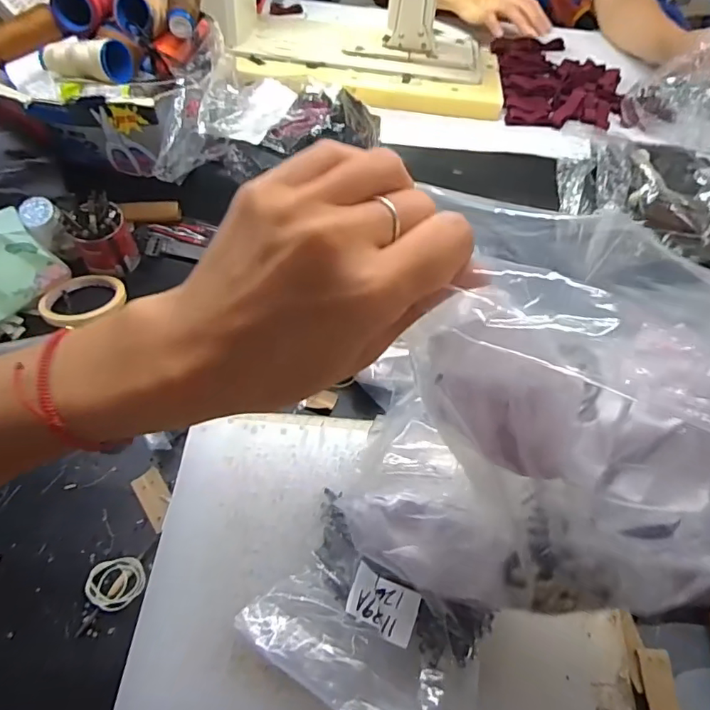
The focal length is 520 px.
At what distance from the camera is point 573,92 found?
77.2 cm

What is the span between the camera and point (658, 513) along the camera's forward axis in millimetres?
236

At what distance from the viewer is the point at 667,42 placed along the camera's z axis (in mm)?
752

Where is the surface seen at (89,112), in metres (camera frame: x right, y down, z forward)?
(-0.285, -0.261, 0.557)

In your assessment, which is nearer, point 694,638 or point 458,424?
point 458,424

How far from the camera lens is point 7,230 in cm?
57.8

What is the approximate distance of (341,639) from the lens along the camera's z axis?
1.249 feet

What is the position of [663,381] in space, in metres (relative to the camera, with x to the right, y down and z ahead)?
(0.139, 0.012, 0.233)

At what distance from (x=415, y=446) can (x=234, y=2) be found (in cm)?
71.5

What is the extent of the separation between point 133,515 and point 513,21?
0.84m

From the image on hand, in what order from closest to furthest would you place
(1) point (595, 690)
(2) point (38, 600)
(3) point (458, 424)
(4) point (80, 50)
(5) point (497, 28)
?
1. (3) point (458, 424)
2. (1) point (595, 690)
3. (2) point (38, 600)
4. (4) point (80, 50)
5. (5) point (497, 28)

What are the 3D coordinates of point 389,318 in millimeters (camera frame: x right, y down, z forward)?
(11, -12, 166)

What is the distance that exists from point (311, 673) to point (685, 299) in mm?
334

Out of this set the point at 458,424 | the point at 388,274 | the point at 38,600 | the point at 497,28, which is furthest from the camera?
the point at 497,28

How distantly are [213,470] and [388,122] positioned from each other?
54.8 centimetres

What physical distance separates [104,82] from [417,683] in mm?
651

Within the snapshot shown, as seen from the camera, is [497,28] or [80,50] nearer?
[80,50]

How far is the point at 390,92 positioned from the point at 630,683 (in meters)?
0.76

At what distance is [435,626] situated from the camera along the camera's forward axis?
40.3cm

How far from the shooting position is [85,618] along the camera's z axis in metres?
0.45

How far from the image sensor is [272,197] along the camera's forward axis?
168 millimetres

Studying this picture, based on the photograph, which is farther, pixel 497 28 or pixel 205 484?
pixel 497 28

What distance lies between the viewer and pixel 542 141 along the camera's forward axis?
2.279ft
